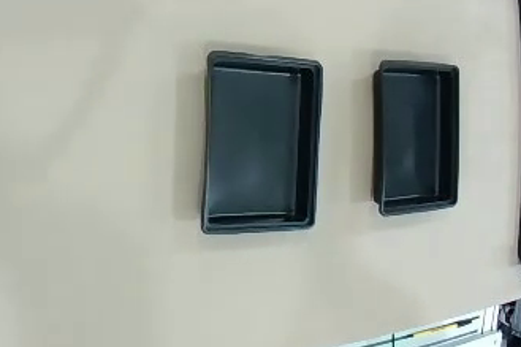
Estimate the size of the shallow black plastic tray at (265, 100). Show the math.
Actual size: about 18.8 cm
Edges: (258, 230), (264, 58)
Apparent size = sqrt((264 - 258)^2 + (230 - 58)^2) = 172 px
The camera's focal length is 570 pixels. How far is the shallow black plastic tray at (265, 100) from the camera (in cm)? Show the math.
Depth = focal length * actual size / apparent size = 570 * 18.8 / 172 = 62.3 cm
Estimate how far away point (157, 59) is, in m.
0.574
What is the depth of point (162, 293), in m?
0.624
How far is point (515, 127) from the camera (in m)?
0.785
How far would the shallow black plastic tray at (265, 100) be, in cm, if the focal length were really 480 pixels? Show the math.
Depth = focal length * actual size / apparent size = 480 * 18.8 / 172 = 52.5 cm
